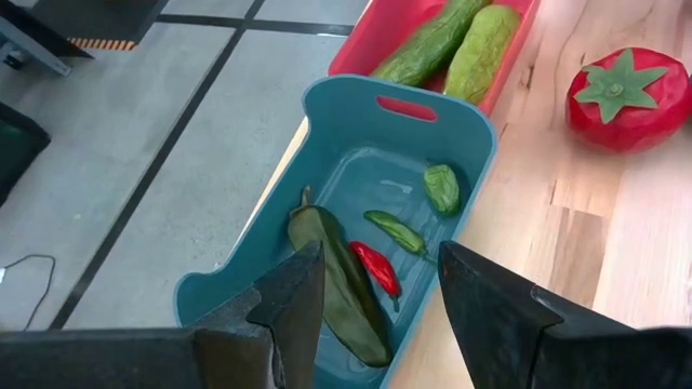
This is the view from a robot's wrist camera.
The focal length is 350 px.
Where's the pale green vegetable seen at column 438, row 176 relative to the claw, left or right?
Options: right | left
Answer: right
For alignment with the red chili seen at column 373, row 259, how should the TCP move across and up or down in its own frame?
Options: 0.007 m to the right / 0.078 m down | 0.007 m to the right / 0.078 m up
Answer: 0.007 m to the right / 0.078 m down
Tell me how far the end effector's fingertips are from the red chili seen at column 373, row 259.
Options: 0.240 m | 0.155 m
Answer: 0.155 m
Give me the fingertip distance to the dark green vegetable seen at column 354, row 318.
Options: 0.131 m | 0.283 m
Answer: 0.131 m
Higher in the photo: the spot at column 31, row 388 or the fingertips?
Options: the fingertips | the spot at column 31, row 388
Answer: the fingertips
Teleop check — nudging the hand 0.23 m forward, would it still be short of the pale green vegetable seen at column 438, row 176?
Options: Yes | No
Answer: No
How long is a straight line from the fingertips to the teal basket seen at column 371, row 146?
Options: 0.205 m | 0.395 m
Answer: 0.205 m
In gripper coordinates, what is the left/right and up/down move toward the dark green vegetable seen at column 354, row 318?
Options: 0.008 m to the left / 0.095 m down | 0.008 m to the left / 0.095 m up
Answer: 0.008 m to the left / 0.095 m down
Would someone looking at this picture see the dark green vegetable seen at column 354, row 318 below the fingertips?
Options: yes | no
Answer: yes
